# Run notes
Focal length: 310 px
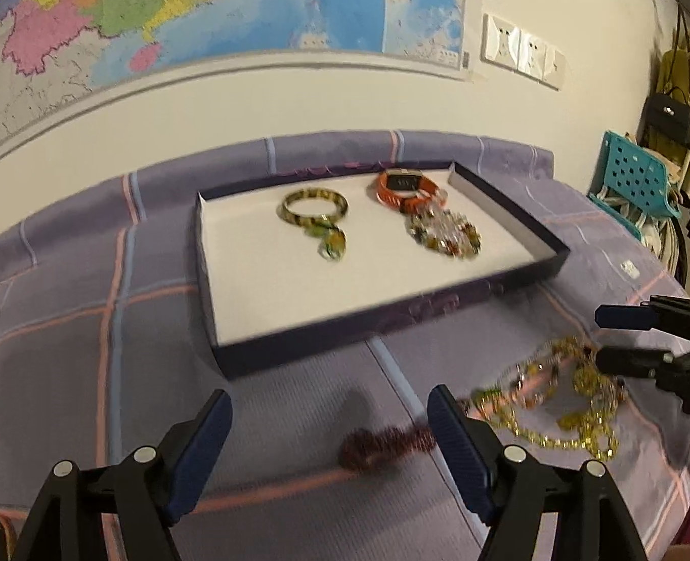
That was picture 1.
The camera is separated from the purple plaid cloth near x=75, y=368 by 5.6in.
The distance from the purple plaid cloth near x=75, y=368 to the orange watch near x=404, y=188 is 13.7in.
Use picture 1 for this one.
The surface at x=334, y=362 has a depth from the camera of 6.8in.
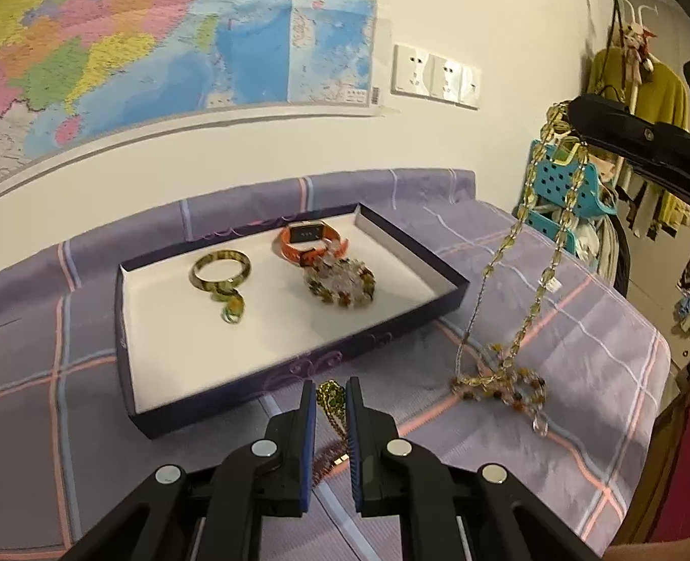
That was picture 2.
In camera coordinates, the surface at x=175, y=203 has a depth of 13.6in.
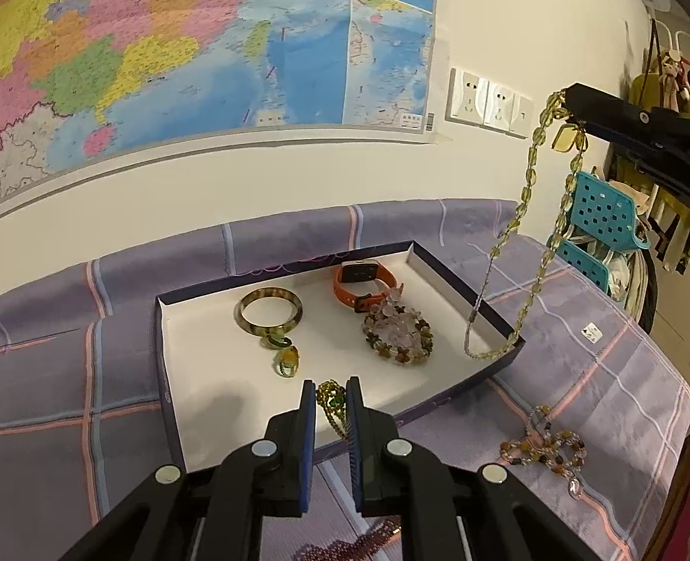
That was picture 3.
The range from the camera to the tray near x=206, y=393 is 8.4in.
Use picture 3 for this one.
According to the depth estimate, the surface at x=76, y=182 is 9.0in from the camera.
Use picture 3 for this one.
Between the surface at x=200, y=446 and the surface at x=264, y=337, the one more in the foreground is the surface at x=200, y=446.
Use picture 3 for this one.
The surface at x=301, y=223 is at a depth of 15.1in.
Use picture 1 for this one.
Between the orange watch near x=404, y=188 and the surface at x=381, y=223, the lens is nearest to the surface at x=381, y=223.
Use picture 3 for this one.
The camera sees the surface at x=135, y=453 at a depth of 6.2in.
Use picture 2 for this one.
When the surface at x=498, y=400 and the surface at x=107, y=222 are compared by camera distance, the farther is the surface at x=107, y=222.
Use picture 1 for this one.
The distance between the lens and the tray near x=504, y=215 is 11.9in.
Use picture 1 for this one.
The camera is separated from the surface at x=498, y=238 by 11.3in.
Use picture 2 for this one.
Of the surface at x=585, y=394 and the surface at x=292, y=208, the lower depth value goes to the surface at x=585, y=394.
